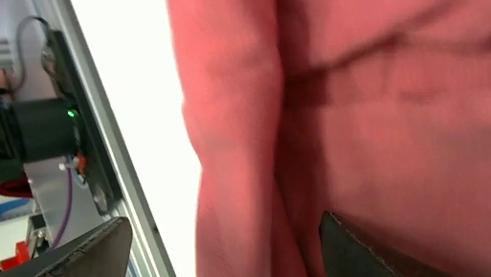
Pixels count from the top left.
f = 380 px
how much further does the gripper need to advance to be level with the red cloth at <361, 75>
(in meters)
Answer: 0.022 m
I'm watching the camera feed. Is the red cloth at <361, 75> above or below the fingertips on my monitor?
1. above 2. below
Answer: 1
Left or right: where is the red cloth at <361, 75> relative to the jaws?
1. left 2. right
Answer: 2
